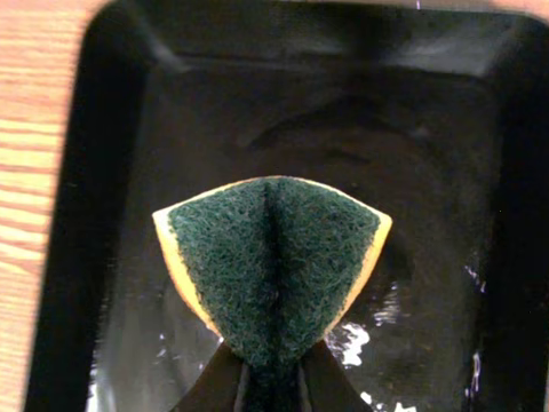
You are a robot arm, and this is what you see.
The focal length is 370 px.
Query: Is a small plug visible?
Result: No
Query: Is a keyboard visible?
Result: No
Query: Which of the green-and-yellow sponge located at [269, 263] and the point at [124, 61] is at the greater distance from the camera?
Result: From the camera's viewpoint, the farther of the green-and-yellow sponge located at [269, 263] and the point at [124, 61] is the point at [124, 61].
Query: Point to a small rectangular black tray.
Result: [522, 229]
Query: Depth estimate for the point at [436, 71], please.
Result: Relative to the camera, the point at [436, 71] sits at a depth of 16.8 cm.
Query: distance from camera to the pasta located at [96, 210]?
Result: No pasta in view, so I can't say.
